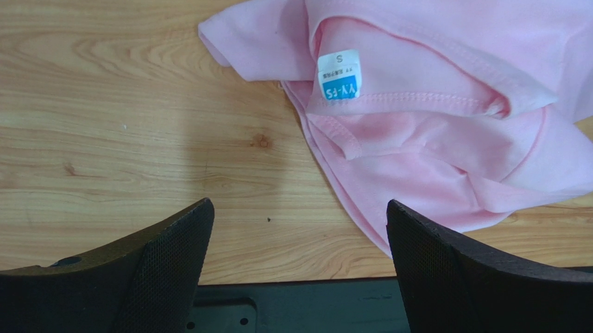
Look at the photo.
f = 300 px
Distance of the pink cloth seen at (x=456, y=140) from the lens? 0.240 m
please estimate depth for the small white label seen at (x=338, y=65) 0.177 m
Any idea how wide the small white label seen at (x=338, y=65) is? 0.025 m
